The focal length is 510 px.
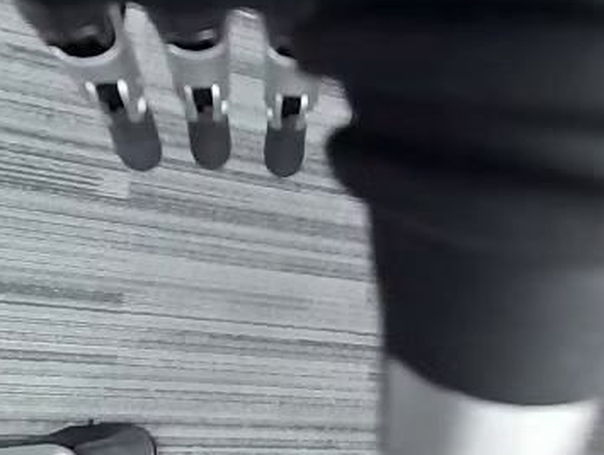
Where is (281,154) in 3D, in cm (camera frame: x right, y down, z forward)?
(-0.8, -2.9, 20.8)

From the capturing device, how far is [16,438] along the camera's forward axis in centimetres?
51.6

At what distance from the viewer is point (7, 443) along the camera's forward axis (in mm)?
512

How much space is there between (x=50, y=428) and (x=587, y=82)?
61.1 centimetres

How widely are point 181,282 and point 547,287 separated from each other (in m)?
0.596

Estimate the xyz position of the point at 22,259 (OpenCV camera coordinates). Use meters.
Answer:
(-0.311, 0.036, 0.561)

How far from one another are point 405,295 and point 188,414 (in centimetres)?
58.0

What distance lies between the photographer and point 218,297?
24.72 inches

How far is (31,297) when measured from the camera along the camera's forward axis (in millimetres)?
554

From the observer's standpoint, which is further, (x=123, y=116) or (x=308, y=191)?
(x=308, y=191)

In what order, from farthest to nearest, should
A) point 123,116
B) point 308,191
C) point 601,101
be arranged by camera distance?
point 308,191 > point 123,116 > point 601,101

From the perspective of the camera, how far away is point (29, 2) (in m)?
0.065

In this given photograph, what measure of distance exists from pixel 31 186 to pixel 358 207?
0.415 m

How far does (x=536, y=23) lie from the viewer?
4.1 centimetres

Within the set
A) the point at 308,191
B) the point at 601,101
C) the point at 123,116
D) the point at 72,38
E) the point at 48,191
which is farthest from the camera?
the point at 308,191

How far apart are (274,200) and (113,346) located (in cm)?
27.3

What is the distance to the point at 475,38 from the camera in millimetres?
42

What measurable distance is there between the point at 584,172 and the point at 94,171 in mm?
633

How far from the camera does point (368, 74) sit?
0.047m

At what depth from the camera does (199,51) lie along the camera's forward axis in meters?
0.141

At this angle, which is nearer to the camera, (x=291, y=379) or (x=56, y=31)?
(x=56, y=31)

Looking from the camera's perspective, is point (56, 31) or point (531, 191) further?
point (56, 31)

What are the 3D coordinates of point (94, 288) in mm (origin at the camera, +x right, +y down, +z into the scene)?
(-239, 70, 579)
